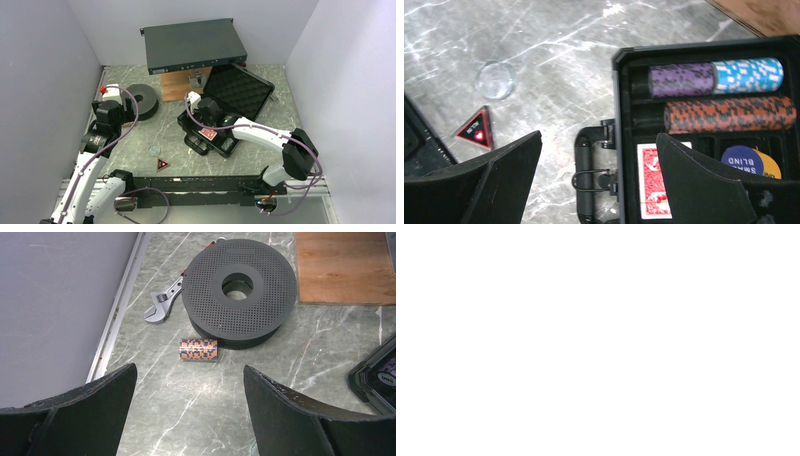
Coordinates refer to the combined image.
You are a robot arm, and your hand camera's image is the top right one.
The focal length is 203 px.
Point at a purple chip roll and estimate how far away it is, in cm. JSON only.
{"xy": [682, 79], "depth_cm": 23.0}
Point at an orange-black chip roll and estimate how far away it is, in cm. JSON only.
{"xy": [729, 114], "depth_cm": 22.4}
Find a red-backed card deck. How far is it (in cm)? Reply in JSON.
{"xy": [649, 179], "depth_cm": 24.5}
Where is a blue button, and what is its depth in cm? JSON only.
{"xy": [742, 158], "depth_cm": 24.2}
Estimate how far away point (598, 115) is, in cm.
28.5
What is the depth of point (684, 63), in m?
0.241
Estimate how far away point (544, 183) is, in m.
0.287
